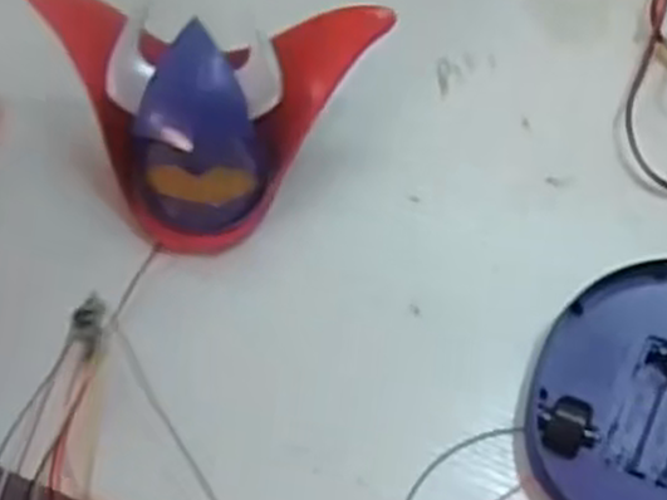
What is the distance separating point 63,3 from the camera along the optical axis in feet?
1.192

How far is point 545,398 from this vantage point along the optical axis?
14.57 inches

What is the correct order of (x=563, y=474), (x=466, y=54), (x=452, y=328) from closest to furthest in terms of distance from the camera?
(x=563, y=474) < (x=452, y=328) < (x=466, y=54)

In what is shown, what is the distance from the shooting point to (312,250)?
40.3cm

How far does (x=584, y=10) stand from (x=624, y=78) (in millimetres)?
37

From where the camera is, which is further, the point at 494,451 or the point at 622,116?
the point at 622,116

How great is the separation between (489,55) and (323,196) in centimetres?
10.1

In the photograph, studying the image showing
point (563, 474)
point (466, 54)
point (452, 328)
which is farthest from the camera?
point (466, 54)

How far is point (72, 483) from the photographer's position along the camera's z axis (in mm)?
363

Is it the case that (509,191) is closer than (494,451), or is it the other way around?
(494,451)

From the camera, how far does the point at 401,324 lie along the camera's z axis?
15.56 inches

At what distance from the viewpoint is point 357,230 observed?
0.407 meters

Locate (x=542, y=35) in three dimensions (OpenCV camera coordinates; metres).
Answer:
(0.092, -0.094, 0.443)

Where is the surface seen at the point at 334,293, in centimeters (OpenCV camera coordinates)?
(0.1, 1.8, 39.8)

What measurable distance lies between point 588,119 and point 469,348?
115 mm

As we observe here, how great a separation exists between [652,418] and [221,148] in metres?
0.189

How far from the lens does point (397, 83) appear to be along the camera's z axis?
43.1 cm

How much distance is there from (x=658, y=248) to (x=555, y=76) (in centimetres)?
8.7

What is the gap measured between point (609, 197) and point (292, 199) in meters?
0.133

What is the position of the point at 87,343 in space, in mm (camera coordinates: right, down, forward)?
(-91, 35, 364)

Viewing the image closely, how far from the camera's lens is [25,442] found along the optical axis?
36.7cm

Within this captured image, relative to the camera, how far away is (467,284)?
0.404m

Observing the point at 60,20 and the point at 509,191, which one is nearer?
the point at 60,20
